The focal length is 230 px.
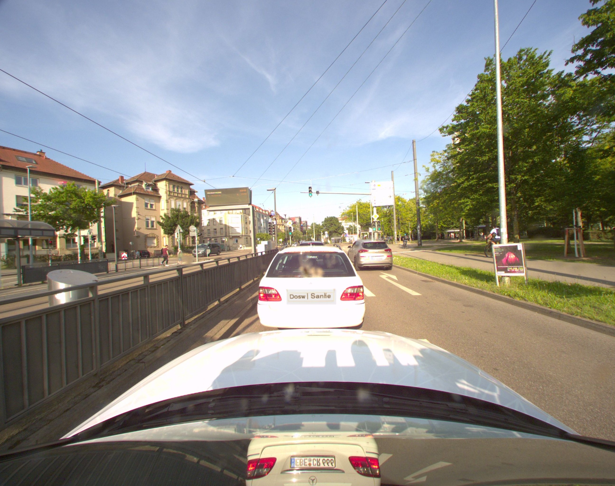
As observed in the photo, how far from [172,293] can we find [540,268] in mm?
11699

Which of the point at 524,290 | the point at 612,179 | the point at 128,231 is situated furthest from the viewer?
the point at 128,231

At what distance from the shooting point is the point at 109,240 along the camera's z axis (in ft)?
150

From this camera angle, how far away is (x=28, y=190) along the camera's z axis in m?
31.8

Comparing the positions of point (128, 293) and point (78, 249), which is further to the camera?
point (78, 249)

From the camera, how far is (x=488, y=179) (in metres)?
14.5

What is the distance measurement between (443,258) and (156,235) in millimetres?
51784

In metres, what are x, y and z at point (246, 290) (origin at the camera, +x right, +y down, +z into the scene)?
(-1.86, 1.37, 6.56)

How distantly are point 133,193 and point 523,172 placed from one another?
182 feet

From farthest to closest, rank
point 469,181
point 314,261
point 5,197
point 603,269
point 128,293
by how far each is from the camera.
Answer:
point 5,197
point 469,181
point 603,269
point 314,261
point 128,293

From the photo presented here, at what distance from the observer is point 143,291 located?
290 centimetres

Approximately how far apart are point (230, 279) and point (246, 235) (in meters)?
75.9

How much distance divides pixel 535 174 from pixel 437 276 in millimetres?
10044

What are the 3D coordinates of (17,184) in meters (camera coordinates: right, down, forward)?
(-40.00, -7.62, 31.26)

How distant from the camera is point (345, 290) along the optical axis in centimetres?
345

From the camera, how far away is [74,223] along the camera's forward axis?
28.6 m

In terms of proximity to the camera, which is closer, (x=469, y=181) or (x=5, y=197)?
(x=469, y=181)

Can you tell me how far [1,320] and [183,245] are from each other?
1589 inches

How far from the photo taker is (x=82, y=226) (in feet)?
95.5

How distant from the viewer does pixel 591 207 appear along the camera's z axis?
473 inches

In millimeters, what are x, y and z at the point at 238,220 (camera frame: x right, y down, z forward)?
(-23993, -7004, 75450)

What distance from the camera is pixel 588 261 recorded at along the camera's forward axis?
30.3 feet

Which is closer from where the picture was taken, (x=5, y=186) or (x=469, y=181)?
(x=469, y=181)
